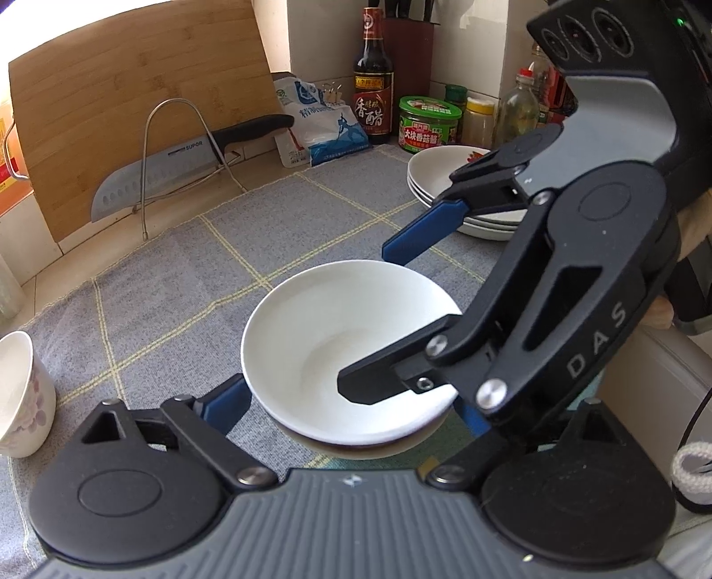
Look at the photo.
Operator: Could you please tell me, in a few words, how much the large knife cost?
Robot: Can't tell from the photo.
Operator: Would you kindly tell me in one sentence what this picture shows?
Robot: The picture shows a kitchen counter covered with a grey cloth with yellowish lines, where black gripper parts surround a white bowl, with a wooden board, a large knife, bottles and stacked dishes in the background.
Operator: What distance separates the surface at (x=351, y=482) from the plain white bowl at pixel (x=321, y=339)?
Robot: About 12.7 cm.
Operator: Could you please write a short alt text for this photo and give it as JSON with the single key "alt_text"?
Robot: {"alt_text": "A white bowl between black gripper jaws on a kitchen counter, with a knife, a cutting board and condiments behind it"}
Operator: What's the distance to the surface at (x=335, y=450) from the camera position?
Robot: Approximately 11.9 cm.
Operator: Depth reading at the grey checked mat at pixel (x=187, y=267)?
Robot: The depth is 30.3 cm.
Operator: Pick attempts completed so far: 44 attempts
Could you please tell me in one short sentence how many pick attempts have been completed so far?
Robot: So far, 44 attempts have been completed.
